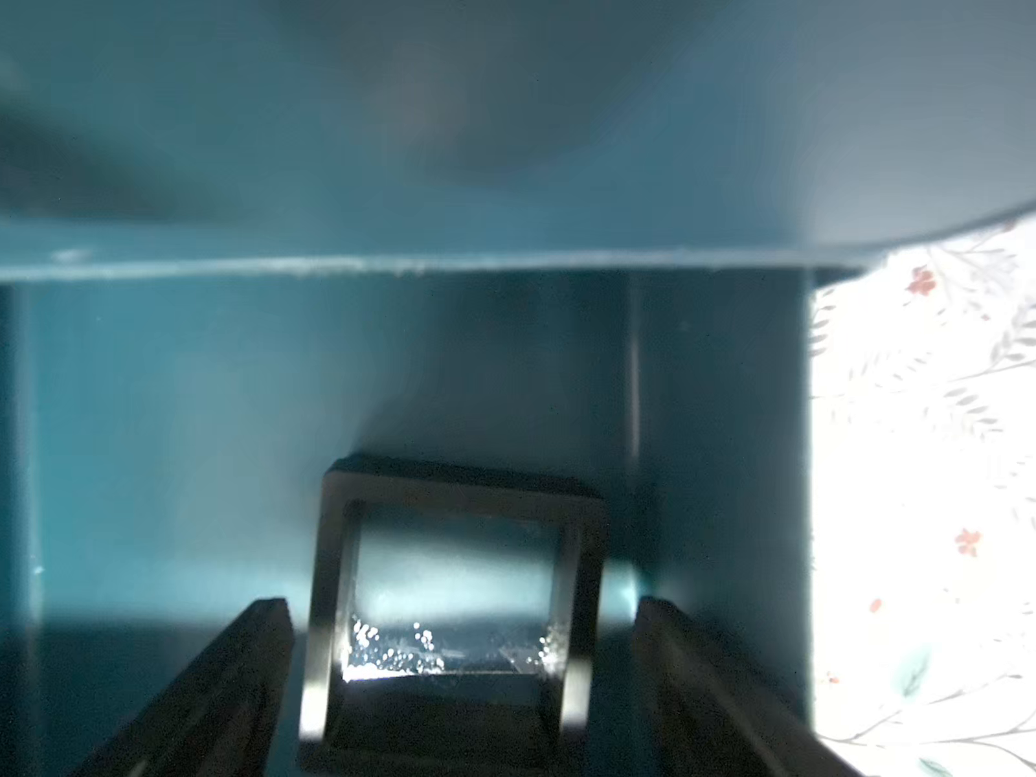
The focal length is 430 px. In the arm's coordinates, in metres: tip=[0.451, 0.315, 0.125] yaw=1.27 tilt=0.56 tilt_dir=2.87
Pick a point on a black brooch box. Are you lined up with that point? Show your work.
Black brooch box: at (453, 591)
Spot straight below the gripper: (465, 581)
Gap right in the image ~ -0.004 m
Gap up in the image ~ -0.002 m
Image right, in the arm's axes = (cos(yaw), sin(yaw)) = (cos(1.27), sin(1.27)) = (0.296, 0.955)
Image up, in the arm's axes = (-sin(yaw), cos(yaw)) = (-0.955, 0.296)
Move = gap right * image right + gap up * image up = -0.004 * (0.296, 0.955) + (-0.002) * (-0.955, 0.296) = (0.001, -0.004) m
New position = tip + move = (0.451, 0.315) + (0.001, -0.004) = (0.452, 0.311) m
Length of the move = sqrt(0.001**2 + (-0.004)**2) = 0.004 m
Lined up (within 0.02 m)? 0.004 < 0.02, so yes
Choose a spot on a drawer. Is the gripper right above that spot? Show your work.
Drawer: at (181, 438)
Spot straight below the gripper: (465, 581)
Gap right in the image ~ -0.082 m
Gap up in the image ~ 0.037 m
Image right, in the arm's axes = (cos(yaw), sin(yaw)) = (cos(1.27), sin(1.27)) = (0.296, 0.955)
Image up, in the arm's axes = (-sin(yaw), cos(yaw)) = (-0.955, 0.296)
Move = gap right * image right + gap up * image up = -0.082 * (0.296, 0.955) + 0.037 * (-0.955, 0.296) = (-0.060, -0.067) m
New position = tip + move = (0.451, 0.315) + (-0.060, -0.067) = (0.391, 0.248) m
Length of the move = sqrt((-0.060)**2 + (-0.067)**2) = 0.090 m
Lined up (within 0.02 m)? 0.090 >= 0.02, so no
